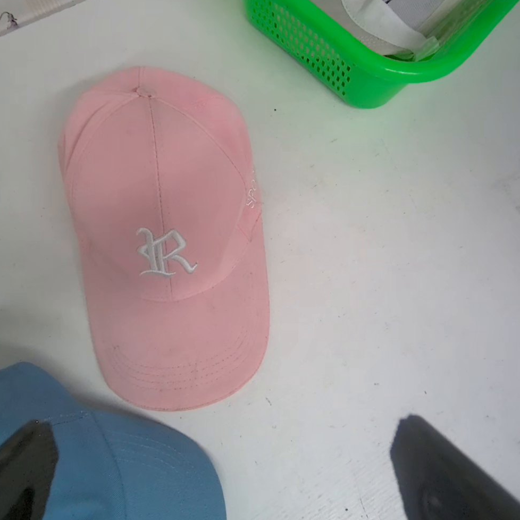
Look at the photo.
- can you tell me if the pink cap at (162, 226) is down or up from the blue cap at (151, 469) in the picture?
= up
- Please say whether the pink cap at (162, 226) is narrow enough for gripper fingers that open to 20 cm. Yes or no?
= Yes
